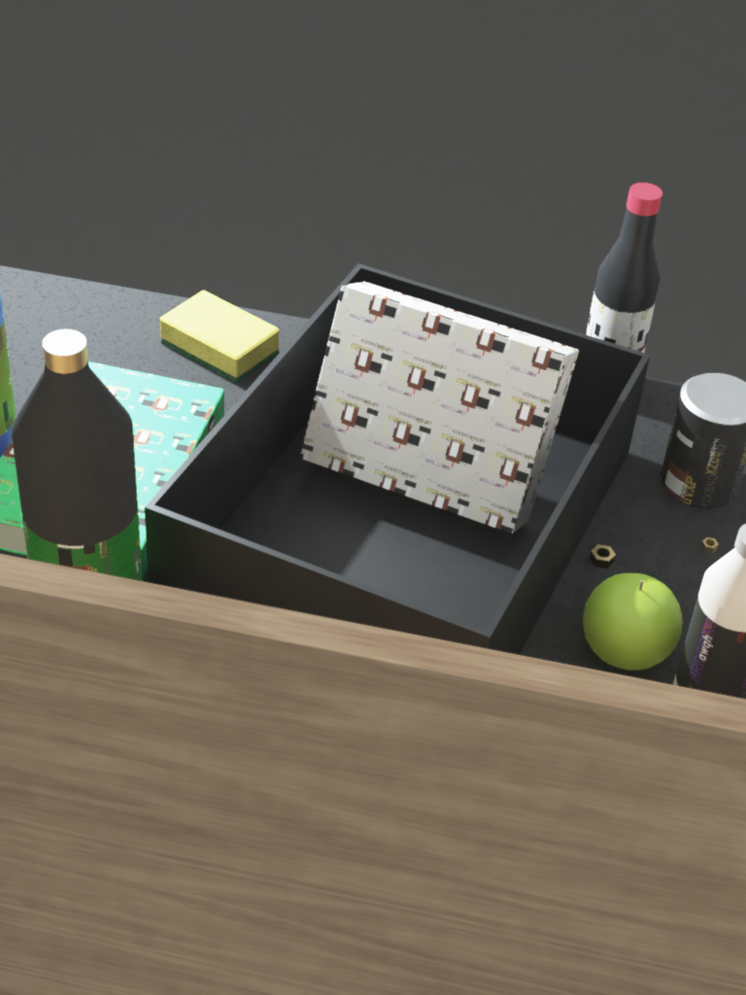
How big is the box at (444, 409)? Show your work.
Real size ≈ 21.8 cm
Edges: (321, 370), (551, 443)
Apparent size = √((551 − 321)² + (443 − 370)²) = 241 px
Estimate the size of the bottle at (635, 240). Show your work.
Real size ≈ 16.0 cm
Edges: (614, 343), (648, 183)
Apparent size = √((648 − 614)² + (343 − 183)²) = 164 px
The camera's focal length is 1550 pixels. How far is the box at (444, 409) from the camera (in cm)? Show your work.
Distance = focal length × real size ÷ apparent size = 1550 × 21.8 ÷ 241 = 140.2 cm
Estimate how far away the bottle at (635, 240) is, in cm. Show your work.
Distance = focal length × real size ÷ apparent size = 1550 × 16.0 ÷ 164 = 151.2 cm
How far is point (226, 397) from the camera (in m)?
1.540
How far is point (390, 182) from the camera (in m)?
3.504
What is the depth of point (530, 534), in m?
1.414
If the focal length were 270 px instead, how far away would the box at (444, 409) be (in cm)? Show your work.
Distance = focal length × real size ÷ apparent size = 270 × 21.8 ÷ 241 = 24.4 cm
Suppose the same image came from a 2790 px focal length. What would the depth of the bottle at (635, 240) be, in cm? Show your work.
Distance = focal length × real size ÷ apparent size = 2790 × 16.0 ÷ 164 = 272.2 cm
